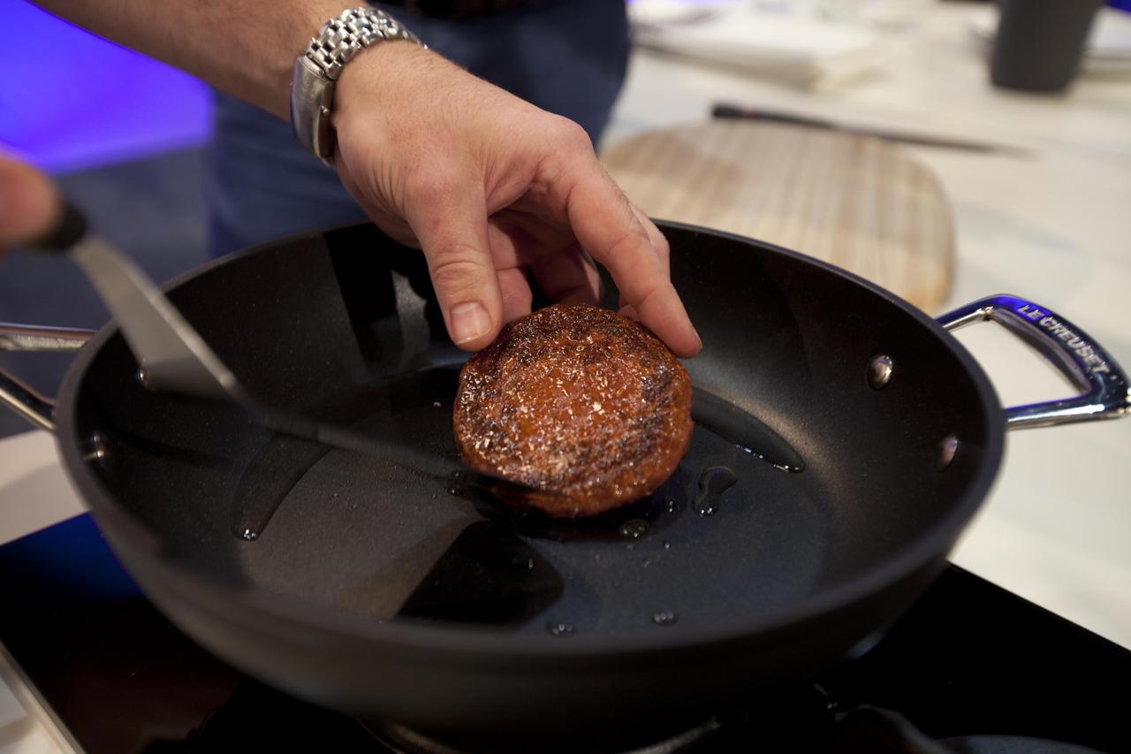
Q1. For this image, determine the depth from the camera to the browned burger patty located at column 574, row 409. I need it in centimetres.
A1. 36.2

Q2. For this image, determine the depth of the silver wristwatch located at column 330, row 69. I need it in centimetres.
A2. 40.7

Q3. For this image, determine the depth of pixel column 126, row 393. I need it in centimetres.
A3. 35.1

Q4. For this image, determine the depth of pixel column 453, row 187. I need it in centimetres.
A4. 37.5

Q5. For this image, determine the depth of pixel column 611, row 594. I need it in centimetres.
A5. 33.2

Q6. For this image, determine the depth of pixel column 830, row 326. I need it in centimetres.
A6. 39.9

